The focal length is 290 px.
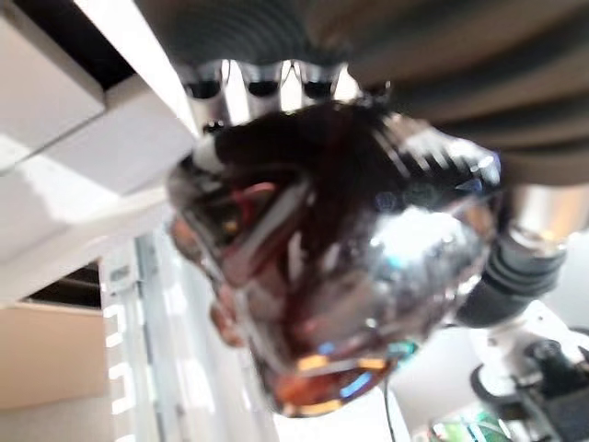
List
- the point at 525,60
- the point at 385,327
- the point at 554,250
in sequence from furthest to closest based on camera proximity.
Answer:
the point at 554,250 > the point at 385,327 > the point at 525,60

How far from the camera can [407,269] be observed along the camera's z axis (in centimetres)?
6.7

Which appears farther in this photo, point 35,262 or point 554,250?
point 35,262

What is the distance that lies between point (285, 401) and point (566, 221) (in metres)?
0.106

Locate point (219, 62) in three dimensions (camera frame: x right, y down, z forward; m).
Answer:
(-0.021, -0.046, 0.076)

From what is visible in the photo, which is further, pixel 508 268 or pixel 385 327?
pixel 508 268

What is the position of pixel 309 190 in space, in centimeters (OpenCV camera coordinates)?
(0.2, -1.1, 6.4)

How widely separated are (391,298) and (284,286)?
0.024m

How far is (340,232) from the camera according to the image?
0.207 feet

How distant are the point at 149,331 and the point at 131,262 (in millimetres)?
79

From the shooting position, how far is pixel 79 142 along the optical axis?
0.495 ft

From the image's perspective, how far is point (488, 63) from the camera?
0.152 feet

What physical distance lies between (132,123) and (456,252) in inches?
6.39

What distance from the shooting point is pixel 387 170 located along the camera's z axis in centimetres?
6.7

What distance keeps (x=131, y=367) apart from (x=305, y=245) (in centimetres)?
26.7

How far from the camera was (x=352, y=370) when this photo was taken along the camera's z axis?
7.1 centimetres

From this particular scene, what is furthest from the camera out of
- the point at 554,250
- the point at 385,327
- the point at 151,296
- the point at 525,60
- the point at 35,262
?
the point at 151,296

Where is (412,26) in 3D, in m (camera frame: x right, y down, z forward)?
(0.018, -0.033, 0.046)

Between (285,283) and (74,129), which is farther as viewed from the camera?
(74,129)

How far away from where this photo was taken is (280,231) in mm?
62

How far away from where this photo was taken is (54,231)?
7.53 inches

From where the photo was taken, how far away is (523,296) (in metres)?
0.145

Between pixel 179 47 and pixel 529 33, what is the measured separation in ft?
0.228
